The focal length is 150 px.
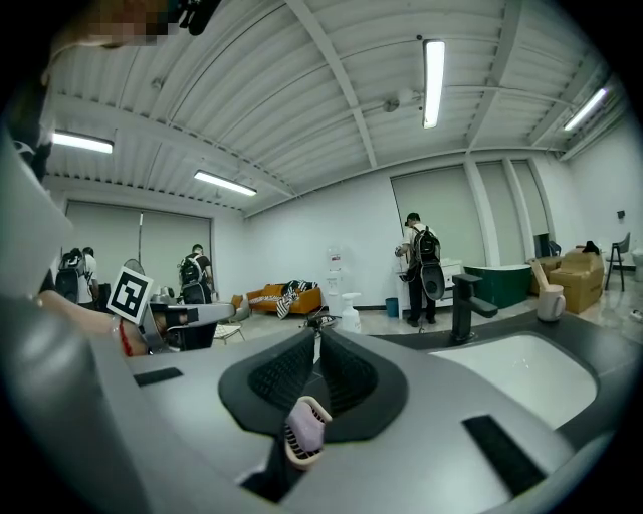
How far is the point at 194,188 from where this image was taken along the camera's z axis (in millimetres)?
2571

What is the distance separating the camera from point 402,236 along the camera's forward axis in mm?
2634

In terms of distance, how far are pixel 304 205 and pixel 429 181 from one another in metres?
2.782

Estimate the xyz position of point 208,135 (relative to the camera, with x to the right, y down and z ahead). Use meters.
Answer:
(-1.569, -1.671, 1.471)

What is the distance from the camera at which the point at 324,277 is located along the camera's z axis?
330.8cm

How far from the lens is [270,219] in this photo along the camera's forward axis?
4.014 meters

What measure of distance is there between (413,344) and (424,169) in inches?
132.31

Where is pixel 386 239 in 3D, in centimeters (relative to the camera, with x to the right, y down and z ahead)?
(124.4, -30.2, 276.7)

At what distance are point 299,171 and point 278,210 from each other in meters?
1.353

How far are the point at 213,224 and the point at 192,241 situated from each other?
71.3cm

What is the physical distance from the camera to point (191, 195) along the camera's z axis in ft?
9.102

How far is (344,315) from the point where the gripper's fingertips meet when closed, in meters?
0.317

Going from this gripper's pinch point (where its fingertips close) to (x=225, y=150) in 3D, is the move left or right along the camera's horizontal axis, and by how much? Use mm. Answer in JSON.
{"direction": "left", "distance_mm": 1508}

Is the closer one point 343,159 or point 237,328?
point 237,328

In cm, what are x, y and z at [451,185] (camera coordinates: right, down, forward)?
(253.9, -136.7, 226.0)

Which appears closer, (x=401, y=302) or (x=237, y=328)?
(x=237, y=328)

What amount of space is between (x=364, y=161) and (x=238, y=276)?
167.88 inches

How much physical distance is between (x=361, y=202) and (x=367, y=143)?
1.200 m

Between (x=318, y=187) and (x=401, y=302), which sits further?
(x=318, y=187)

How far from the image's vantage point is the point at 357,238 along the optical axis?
3017mm

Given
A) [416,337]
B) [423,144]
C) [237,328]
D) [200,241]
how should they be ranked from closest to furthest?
1. [416,337]
2. [237,328]
3. [423,144]
4. [200,241]

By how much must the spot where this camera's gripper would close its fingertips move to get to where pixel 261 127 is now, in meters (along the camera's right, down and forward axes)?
(-0.815, -1.804, 1.532)

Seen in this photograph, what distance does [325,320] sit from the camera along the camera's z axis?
2.261m

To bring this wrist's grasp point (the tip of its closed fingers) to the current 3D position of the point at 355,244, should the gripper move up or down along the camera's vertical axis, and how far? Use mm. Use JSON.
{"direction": "up", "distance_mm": 270}

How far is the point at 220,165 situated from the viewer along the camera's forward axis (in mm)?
2145

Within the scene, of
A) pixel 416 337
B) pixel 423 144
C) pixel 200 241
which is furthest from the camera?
pixel 200 241

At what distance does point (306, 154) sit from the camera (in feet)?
7.801
